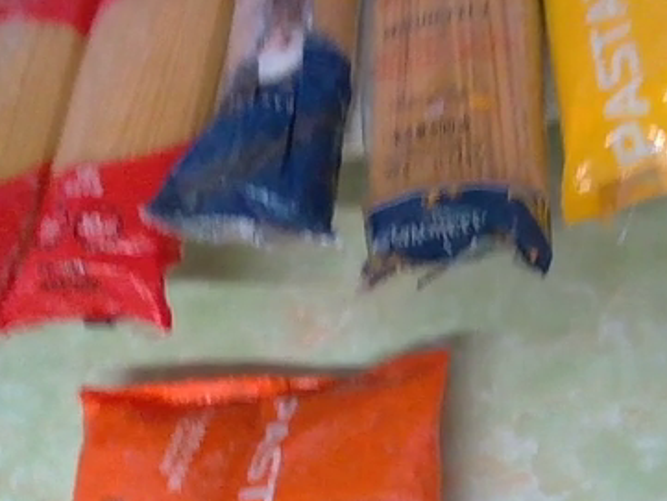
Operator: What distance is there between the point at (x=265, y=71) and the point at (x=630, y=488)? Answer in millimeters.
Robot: 234 mm.
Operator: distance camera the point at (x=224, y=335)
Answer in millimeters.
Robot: 384 mm.
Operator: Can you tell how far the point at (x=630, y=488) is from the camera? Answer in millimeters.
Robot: 285 mm.
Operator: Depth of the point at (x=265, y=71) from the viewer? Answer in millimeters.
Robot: 318 mm.
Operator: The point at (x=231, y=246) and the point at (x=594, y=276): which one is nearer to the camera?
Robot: The point at (x=594, y=276).
